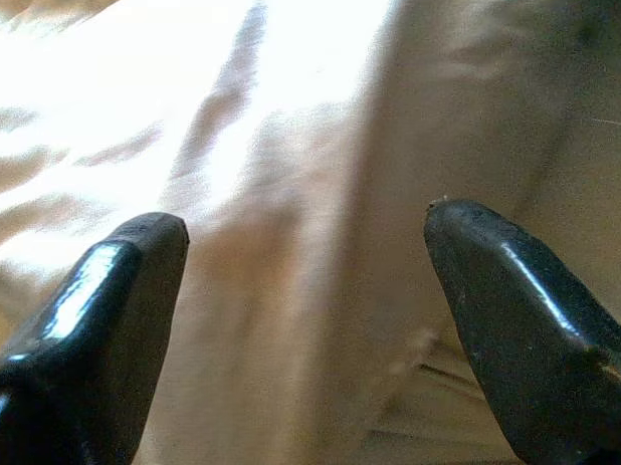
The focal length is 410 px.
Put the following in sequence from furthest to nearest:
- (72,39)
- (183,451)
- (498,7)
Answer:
(72,39) > (498,7) > (183,451)

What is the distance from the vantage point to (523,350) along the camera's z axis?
2.57 inches

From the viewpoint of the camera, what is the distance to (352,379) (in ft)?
0.42

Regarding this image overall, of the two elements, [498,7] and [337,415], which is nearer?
[337,415]

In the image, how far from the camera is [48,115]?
0.22m

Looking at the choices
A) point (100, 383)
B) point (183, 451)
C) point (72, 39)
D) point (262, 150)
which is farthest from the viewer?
point (72, 39)

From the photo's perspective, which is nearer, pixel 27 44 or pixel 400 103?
pixel 400 103

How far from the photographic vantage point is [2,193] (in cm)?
19.0

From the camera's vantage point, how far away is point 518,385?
67 millimetres

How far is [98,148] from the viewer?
179 mm

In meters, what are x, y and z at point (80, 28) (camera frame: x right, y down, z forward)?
(-0.173, -0.154, 0.298)

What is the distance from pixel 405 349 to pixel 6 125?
0.25m

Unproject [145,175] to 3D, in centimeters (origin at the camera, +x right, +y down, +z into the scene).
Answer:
(-6.2, -2.1, 14.9)

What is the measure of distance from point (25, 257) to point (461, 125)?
185mm

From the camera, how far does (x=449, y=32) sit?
173 millimetres

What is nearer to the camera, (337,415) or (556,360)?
(556,360)

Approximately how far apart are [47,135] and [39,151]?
0.01 m

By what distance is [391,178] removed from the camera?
13.7 centimetres

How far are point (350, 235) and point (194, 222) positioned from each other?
48 millimetres

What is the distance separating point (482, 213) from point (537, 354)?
31 millimetres

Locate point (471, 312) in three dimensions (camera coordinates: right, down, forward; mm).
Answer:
(32, 16, 80)

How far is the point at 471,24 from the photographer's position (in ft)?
0.59

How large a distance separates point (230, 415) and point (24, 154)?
0.572 ft
